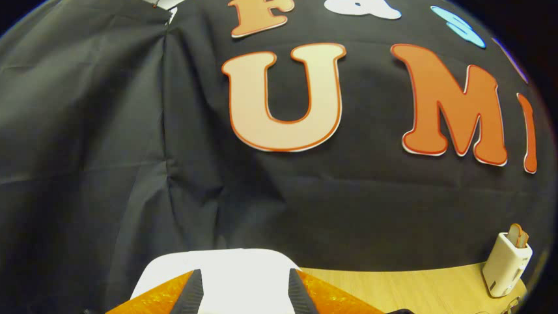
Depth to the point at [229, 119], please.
Around 33.9 cm.
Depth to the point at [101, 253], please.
Around 25.1 cm.
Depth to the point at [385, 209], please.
Around 23.2 cm.
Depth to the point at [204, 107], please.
Around 37.8 cm.
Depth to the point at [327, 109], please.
Around 25.9 cm.
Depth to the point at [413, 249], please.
Around 21.3 cm.
